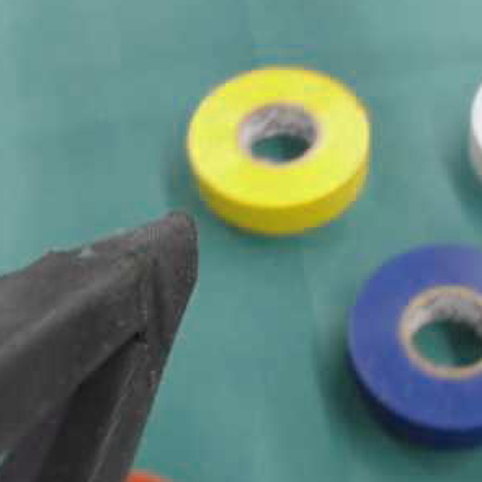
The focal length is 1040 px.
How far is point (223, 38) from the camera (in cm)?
49.4
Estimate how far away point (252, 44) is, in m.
0.49
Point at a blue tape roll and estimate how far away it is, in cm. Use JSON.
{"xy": [438, 406], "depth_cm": 36.1}
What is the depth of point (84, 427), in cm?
13.4
